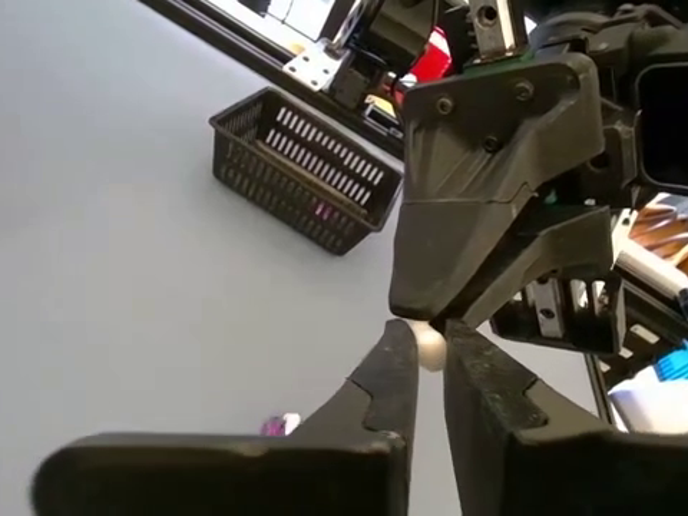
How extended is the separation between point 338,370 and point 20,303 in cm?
18.7

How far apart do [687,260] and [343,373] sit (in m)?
1.205

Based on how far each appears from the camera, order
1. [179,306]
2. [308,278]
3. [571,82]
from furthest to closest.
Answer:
1. [308,278]
2. [179,306]
3. [571,82]

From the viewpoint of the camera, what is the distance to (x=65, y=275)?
0.271 m

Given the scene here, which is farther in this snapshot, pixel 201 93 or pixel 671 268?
pixel 671 268

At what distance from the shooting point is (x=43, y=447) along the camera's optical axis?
0.210 metres

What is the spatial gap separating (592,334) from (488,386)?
0.147m

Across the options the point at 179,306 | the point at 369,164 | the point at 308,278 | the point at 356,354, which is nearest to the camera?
the point at 179,306

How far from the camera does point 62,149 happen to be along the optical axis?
33.4 cm

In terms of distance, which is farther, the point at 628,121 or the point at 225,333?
the point at 225,333

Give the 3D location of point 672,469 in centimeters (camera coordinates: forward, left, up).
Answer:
(3.3, -2.4, -1.6)

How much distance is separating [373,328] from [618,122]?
24.6 centimetres

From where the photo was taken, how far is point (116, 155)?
0.354m

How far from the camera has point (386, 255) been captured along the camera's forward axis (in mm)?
429

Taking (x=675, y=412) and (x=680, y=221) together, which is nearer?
(x=675, y=412)

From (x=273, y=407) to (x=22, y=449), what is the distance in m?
0.120

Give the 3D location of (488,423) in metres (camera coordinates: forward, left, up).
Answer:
(0.062, -0.020, -0.023)

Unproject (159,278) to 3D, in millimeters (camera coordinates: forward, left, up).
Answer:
(300, 117, -13)

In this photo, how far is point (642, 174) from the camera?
0.156 metres

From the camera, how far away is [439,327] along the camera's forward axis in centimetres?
11.2

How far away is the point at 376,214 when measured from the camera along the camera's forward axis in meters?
0.403

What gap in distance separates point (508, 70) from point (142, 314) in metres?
0.237

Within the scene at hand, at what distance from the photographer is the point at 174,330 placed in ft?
0.916
